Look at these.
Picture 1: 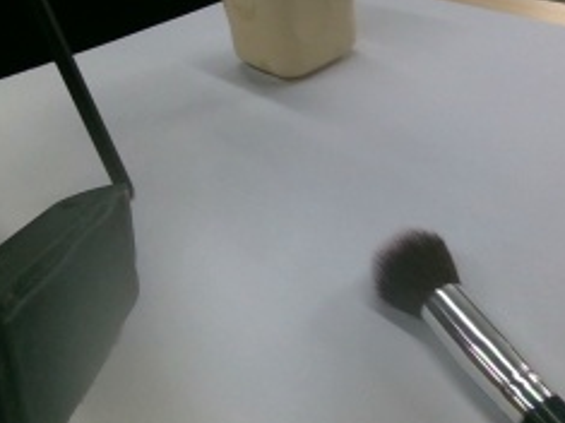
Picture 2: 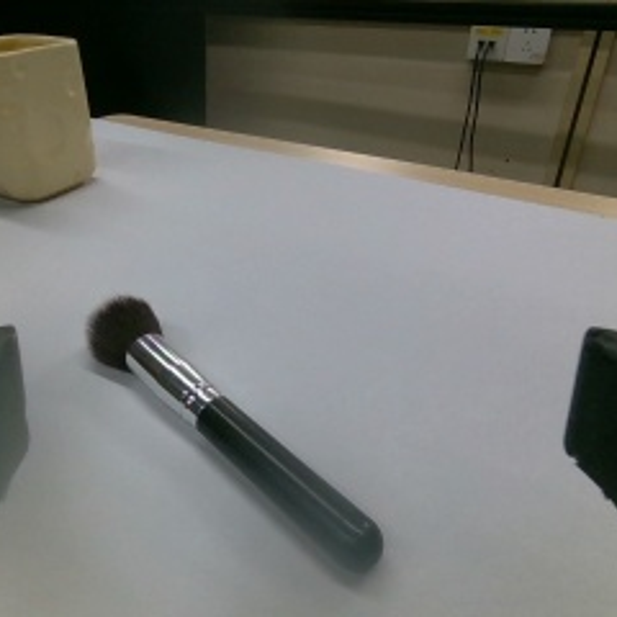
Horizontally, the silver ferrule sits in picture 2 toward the left.
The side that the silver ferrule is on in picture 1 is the right.
